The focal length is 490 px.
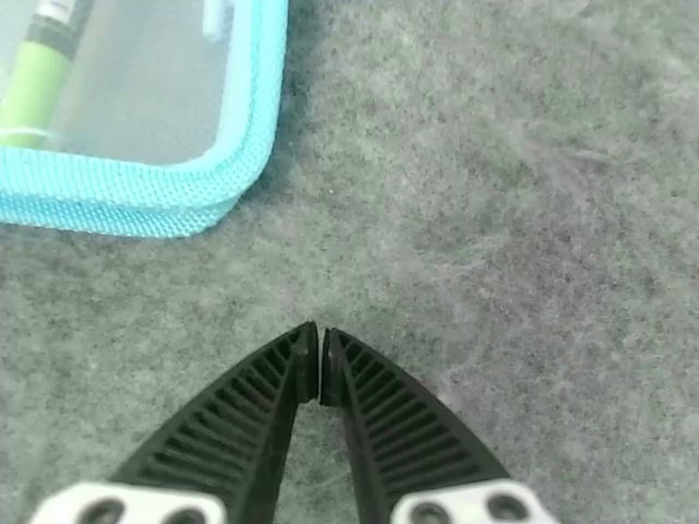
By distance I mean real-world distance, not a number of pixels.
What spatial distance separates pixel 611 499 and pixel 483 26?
146mm

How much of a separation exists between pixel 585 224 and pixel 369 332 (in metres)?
0.074

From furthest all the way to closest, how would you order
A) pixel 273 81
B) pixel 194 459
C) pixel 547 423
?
1. pixel 547 423
2. pixel 273 81
3. pixel 194 459

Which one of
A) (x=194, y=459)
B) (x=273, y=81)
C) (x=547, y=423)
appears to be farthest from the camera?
(x=547, y=423)

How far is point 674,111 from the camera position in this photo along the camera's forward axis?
158 millimetres

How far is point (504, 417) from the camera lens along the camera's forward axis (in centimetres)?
14.1

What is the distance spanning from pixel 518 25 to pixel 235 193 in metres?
0.103

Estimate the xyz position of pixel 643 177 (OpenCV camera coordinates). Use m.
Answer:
(0.089, -0.027, 0.155)

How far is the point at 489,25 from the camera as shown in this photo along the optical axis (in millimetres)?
152

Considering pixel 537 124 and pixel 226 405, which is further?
pixel 537 124

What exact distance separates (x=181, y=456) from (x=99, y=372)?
2.31 inches

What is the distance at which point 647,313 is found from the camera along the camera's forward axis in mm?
151

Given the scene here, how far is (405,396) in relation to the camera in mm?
102

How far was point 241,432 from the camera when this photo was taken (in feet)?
0.295

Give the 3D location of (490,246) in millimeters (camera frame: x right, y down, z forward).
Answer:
(38, -5, 144)

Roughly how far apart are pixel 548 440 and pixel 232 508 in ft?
0.333

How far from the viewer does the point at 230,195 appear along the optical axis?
118 millimetres

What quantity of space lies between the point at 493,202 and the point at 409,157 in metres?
0.028

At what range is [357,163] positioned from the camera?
0.141 metres

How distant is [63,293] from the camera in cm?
12.9

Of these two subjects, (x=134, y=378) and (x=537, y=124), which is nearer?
(x=134, y=378)

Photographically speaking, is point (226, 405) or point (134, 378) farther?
point (134, 378)

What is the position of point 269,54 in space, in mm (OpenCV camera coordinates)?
(-22, -52, 122)
